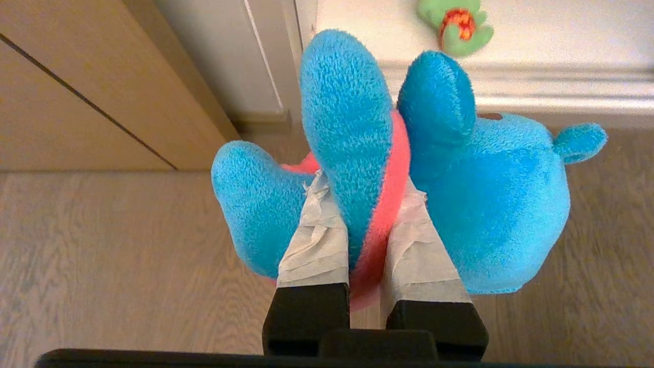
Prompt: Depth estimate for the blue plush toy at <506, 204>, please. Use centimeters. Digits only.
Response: 14.0

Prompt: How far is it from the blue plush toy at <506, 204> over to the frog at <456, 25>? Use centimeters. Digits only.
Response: 61.7

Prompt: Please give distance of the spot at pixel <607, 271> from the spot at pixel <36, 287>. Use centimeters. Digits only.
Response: 112.3

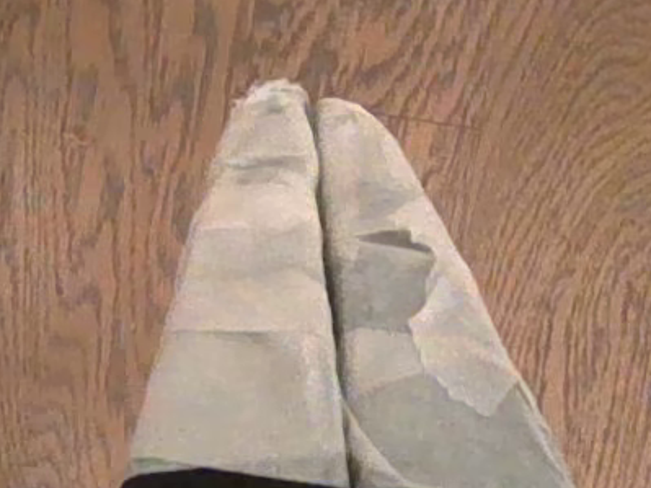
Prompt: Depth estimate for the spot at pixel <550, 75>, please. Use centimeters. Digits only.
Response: 55.9

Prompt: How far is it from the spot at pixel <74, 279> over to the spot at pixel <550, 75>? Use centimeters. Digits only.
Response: 27.0

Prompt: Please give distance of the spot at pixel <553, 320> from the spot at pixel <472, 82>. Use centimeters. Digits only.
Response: 13.4

